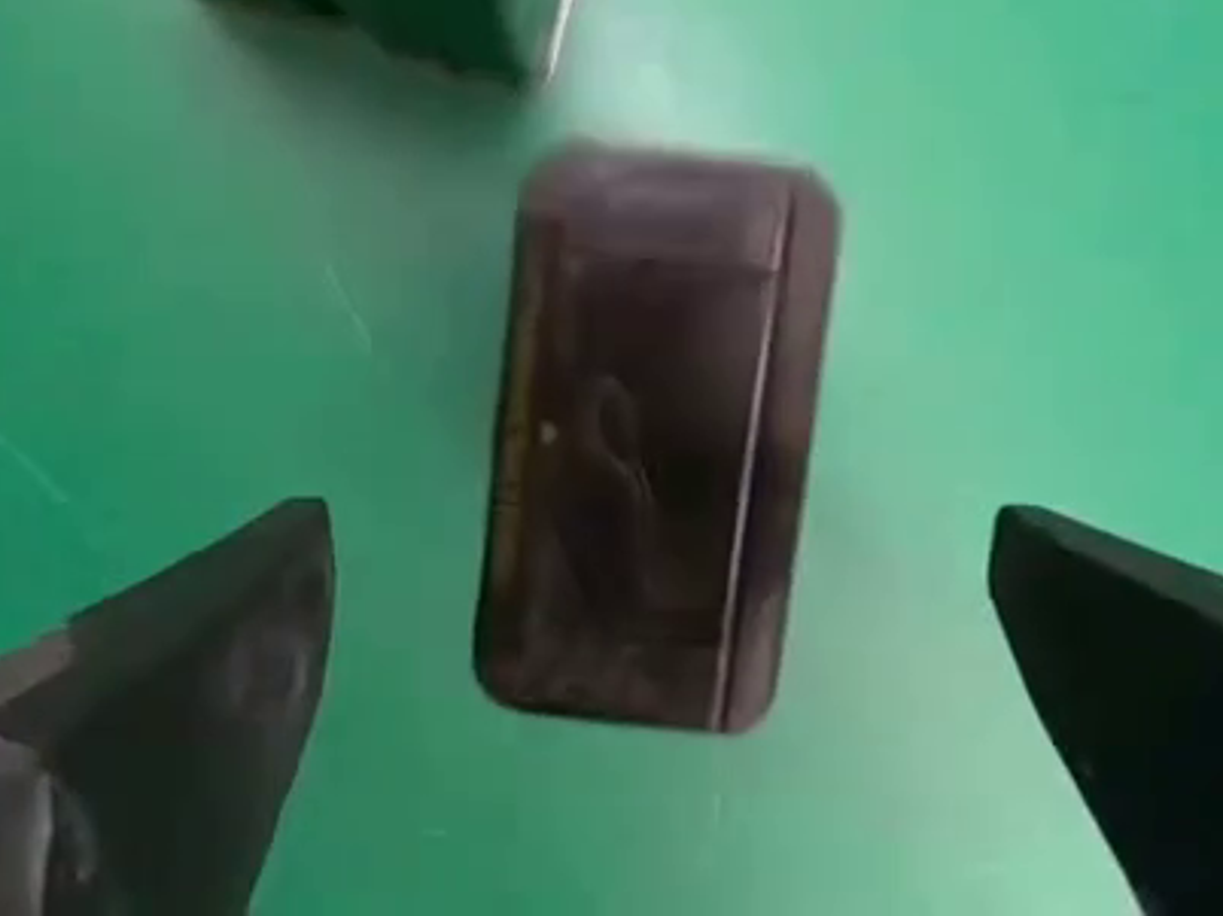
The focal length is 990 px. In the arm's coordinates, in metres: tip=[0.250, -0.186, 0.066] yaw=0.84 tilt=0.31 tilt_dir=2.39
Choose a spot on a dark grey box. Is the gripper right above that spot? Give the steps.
Dark grey box: at (655, 439)
Going straight down, the gripper lands at: (674, 543)
Gap right in the picture ≈ -0.004 m
Gap up in the picture ≈ 0.013 m
Picture right, in the arm's axes = (cos(yaw), sin(yaw)) = (cos(0.84), sin(0.84)) = (0.667, 0.745)
Picture up, in the arm's axes = (-sin(yaw), cos(yaw)) = (-0.745, 0.667)
Move = gap right · picture right + gap up · picture up = -0.004 · (0.667, 0.745) + 0.013 · (-0.745, 0.667) = (-0.012, 0.006) m
New position = tip + move = (0.250, -0.186) + (-0.012, 0.006) = (0.238, -0.180) m
Length of the move = √((-0.012)² + 0.006²) = 0.013 m
Lined up (within 0.02 m)? 0.013 < 0.02, so yes
